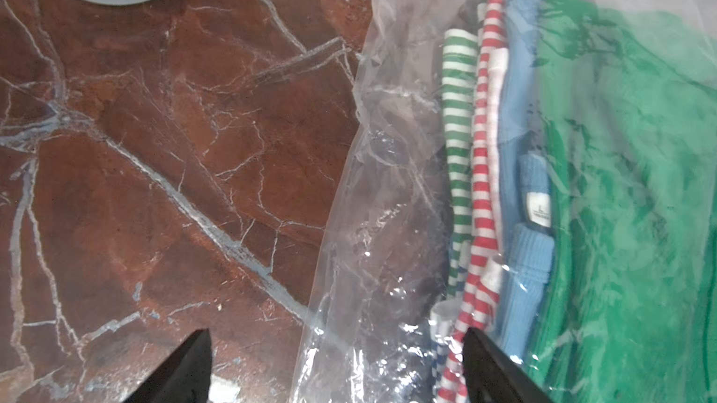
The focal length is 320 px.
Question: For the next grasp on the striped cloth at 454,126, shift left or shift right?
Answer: right

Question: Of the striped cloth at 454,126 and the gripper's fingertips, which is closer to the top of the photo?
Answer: the striped cloth at 454,126

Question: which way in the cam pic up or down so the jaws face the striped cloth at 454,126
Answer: up

